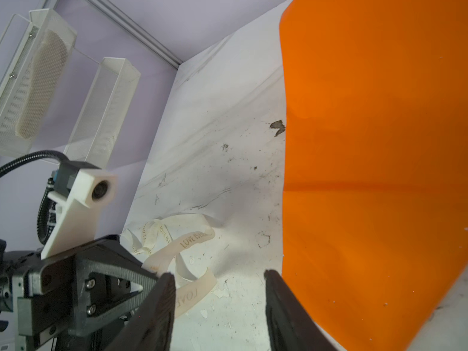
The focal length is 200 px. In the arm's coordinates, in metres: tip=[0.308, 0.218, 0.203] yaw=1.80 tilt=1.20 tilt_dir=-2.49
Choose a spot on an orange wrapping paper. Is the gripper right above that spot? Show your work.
Orange wrapping paper: pixel (394, 207)
Where the gripper would land: (318, 286)
Gap right in the image ≈ 0.067 m
Gap up in the image ≈ 0.048 m
Image right, in the arm's axes = (cos(yaw), sin(yaw)) = (cos(1.80), sin(1.80)) = (-0.227, 0.974)
Image up, in the arm's axes = (-sin(yaw), cos(yaw)) = (-0.974, -0.227)
Move = gap right × image right + gap up × image up = 0.067 × (-0.227, 0.974) + 0.048 × (-0.974, -0.227) = (-0.062, 0.054) m
New position = tip + move = (0.308, 0.218) + (-0.062, 0.054) = (0.246, 0.272) m
Length of the move = √((-0.062)² + 0.054²) = 0.082 m
Lined up (within 0.02 m)? 0.082 ≥ 0.02, so no
